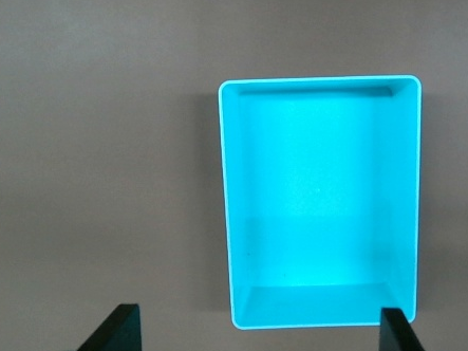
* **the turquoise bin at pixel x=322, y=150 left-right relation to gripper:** Right
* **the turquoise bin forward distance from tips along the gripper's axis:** 0.439 meters
